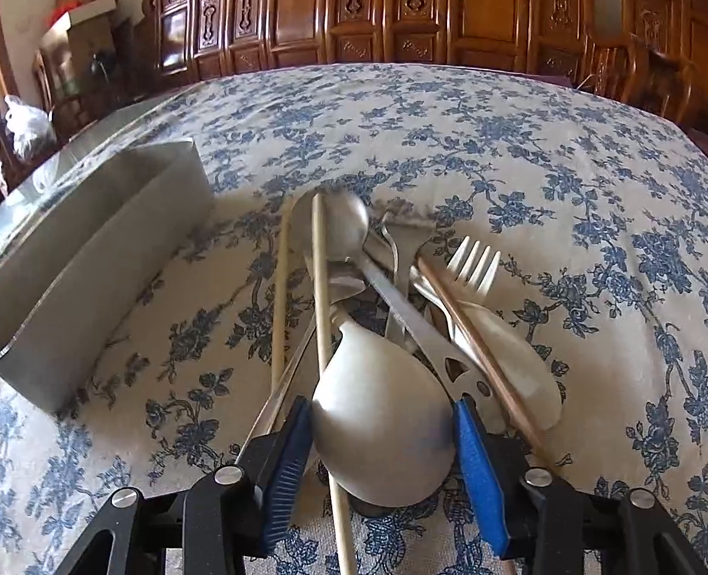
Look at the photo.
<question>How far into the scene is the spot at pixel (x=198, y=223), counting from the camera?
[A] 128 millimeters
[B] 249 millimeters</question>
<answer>B</answer>
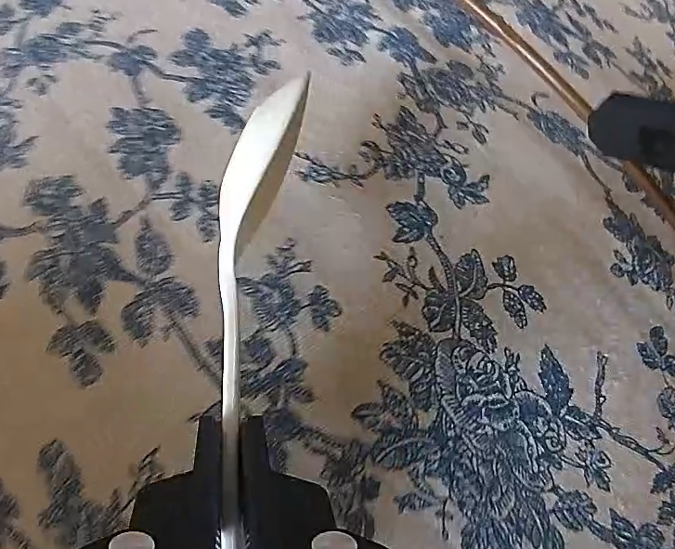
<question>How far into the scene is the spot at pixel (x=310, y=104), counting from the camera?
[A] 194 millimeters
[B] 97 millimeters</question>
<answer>A</answer>
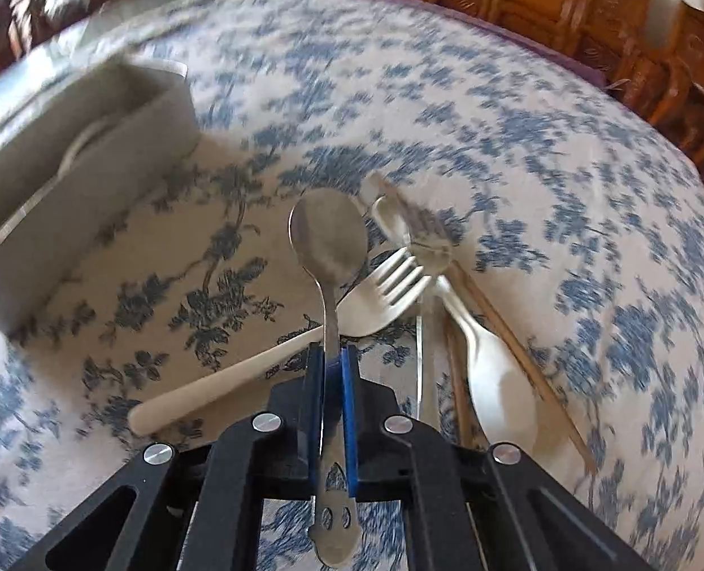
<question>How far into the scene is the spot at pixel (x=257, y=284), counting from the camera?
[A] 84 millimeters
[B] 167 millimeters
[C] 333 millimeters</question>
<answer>B</answer>
